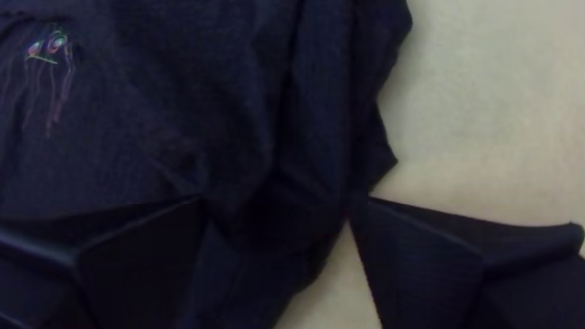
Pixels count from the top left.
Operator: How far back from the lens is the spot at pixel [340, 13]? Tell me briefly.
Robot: Somewhere near 4.7 inches.
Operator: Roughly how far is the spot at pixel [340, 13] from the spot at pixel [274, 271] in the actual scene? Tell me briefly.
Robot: Roughly 4.5 inches in a straight line.
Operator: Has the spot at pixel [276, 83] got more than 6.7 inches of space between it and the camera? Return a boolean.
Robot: False
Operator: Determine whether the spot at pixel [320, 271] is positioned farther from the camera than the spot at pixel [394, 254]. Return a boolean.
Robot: True
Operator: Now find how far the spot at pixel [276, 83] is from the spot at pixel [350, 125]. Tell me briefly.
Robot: The distance is about 1.4 inches.
